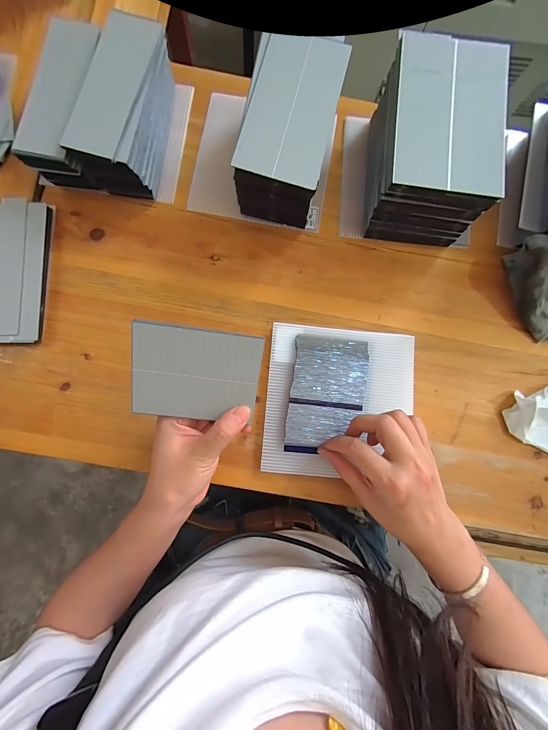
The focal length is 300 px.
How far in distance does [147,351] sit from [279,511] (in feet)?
1.00

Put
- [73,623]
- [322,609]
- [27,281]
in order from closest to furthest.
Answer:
[322,609], [73,623], [27,281]

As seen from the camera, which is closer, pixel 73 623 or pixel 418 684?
pixel 418 684

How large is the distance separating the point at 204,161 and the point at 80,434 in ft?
1.13

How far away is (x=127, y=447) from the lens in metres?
0.32

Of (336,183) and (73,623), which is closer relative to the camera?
(73,623)

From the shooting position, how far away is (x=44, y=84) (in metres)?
0.30

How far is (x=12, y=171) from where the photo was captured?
13.73 inches

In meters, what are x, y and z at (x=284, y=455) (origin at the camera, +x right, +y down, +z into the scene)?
(0.011, 0.095, 0.321)

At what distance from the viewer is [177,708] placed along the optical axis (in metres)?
0.18

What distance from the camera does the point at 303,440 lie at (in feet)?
1.04

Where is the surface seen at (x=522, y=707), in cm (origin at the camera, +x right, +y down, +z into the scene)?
(20.4, 28.1, 25.0)

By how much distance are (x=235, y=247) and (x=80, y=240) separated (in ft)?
0.58

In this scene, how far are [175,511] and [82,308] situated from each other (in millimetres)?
243

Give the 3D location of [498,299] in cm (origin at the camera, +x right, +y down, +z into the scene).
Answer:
(27.0, -7.9, 36.7)

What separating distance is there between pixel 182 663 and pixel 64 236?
41.6 cm

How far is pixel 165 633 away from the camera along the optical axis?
0.22 meters

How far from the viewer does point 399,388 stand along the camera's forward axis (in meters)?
0.34

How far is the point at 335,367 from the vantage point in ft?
1.08

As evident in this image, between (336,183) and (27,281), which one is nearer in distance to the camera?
(27,281)

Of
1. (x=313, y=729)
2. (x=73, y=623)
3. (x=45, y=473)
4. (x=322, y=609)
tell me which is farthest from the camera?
(x=45, y=473)

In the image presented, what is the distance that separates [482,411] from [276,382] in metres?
0.24

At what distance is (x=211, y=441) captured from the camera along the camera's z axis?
0.25 metres
